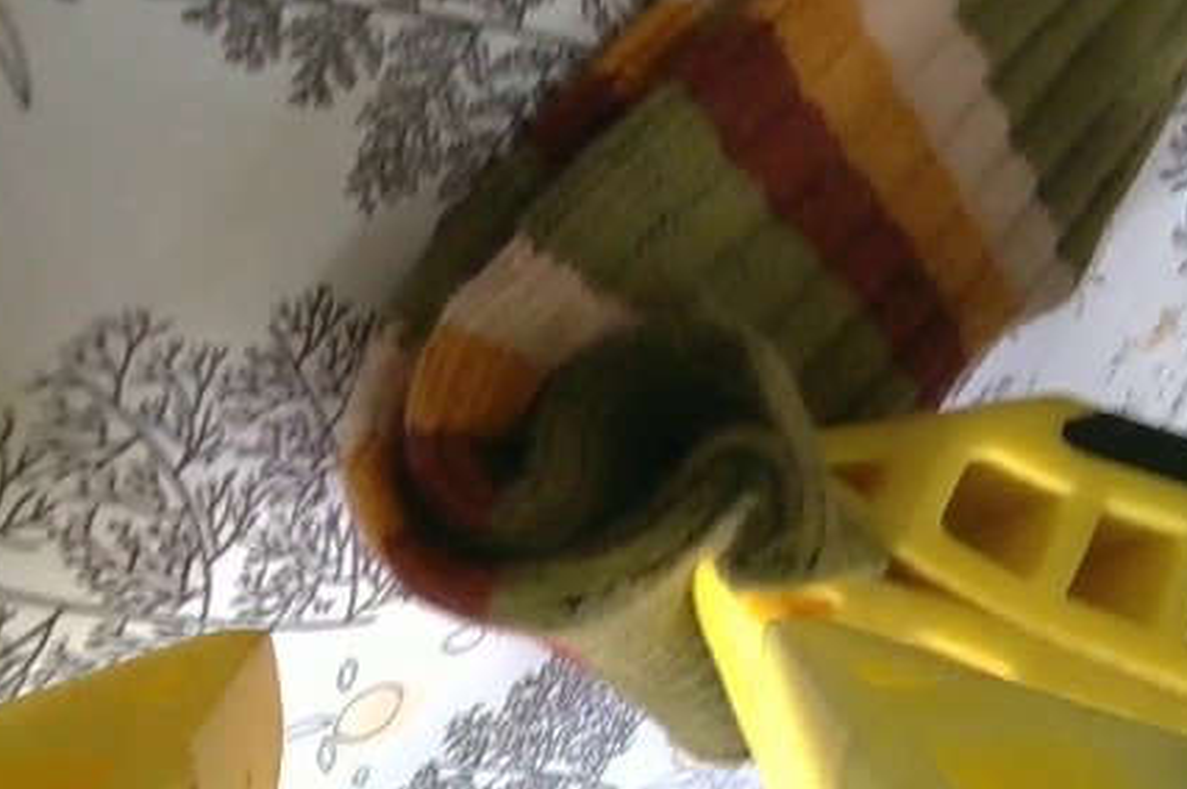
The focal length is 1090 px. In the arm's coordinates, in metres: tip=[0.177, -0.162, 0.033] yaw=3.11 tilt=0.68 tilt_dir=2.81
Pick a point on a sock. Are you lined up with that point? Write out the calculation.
Sock: at (765, 226)
Where the gripper would land if lowered vertically: (378, 517)
Gap right in the image ≈ 0.042 m
Gap up in the image ≈ 0.023 m
Image right, in the arm's axes = (cos(yaw), sin(yaw)) = (cos(3.11), sin(3.11)) = (-1.000, 0.032)
Image up, in the arm's axes = (-sin(yaw), cos(yaw)) = (-0.032, -1.000)
Move = gap right × image right + gap up × image up = 0.042 × (-1.000, 0.032) + 0.023 × (-0.032, -1.000) = (-0.043, -0.022) m
Target = tip + move = (0.177, -0.162) + (-0.043, -0.022) = (0.134, -0.184) m
Distance to move = √((-0.043)² + (-0.022)²) = 0.048 m
Lined up (within 0.02 m)? 0.048 ≥ 0.02, so no
